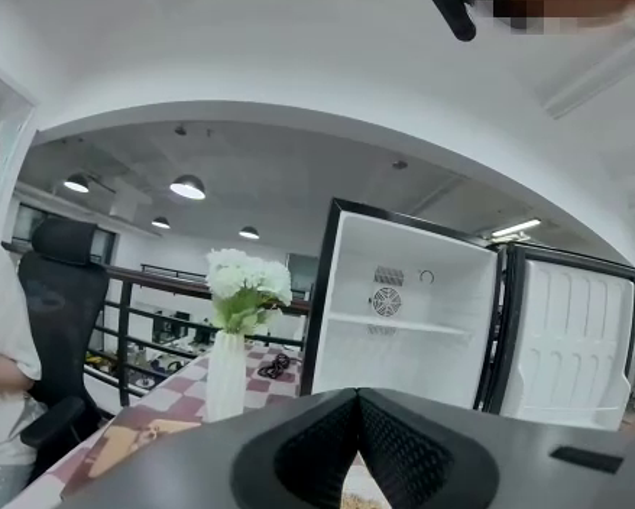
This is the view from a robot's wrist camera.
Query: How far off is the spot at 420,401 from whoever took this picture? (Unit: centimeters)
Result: Approximately 7.5 cm
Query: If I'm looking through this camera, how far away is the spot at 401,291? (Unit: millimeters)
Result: Approximately 588 mm
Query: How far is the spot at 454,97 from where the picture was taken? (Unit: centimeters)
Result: Approximately 138.7 cm
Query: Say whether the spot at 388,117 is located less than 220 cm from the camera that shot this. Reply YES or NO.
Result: YES
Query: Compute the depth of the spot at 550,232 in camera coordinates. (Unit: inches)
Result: Approximately 111.4 in
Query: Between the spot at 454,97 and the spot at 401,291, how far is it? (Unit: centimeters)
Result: Approximately 181.9 cm
